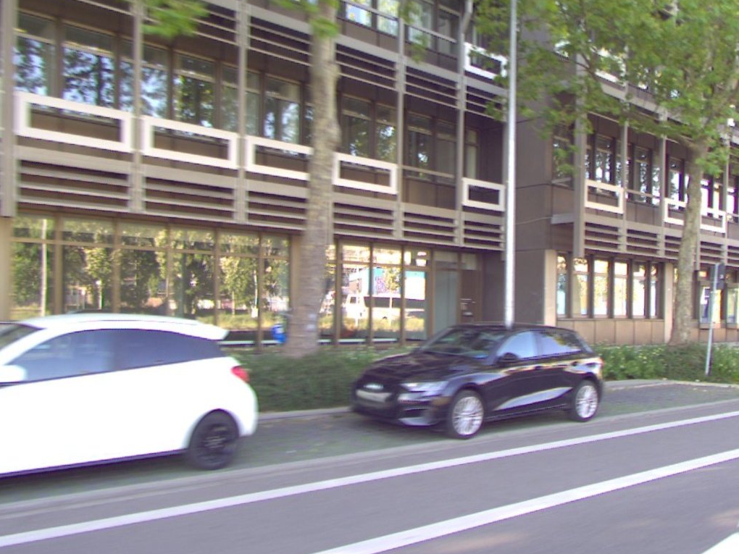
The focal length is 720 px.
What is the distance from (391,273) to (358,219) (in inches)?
335

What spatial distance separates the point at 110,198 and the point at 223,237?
3.34 metres

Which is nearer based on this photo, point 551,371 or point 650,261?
point 551,371

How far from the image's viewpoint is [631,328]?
25.1 meters

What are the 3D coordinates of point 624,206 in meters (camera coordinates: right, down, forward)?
(8.28, -2.18, 23.14)

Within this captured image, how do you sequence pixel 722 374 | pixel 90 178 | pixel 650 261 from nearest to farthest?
pixel 90 178, pixel 722 374, pixel 650 261

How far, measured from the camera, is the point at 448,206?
23.0 metres

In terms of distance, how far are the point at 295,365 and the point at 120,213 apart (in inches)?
293

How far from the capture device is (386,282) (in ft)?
91.6

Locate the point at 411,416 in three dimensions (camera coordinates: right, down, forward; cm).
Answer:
(53, 167, 885)

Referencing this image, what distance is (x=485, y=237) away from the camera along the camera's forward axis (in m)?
24.1

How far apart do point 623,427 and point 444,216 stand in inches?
512

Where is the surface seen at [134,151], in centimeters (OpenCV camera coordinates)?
(-497, -254, 1556)

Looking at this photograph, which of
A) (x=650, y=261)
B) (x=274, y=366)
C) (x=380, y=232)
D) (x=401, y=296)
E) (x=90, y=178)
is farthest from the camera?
(x=650, y=261)

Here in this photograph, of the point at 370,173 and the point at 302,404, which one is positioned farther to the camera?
the point at 370,173

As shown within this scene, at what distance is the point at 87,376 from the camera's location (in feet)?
21.1

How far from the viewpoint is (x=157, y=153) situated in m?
15.9

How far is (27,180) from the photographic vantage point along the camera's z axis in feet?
47.0

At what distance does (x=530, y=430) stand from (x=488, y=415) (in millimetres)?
856

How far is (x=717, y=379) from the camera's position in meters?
17.1

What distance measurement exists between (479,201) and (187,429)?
16748 mm

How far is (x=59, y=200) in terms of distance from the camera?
1458cm

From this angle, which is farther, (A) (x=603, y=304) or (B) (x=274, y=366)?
(A) (x=603, y=304)
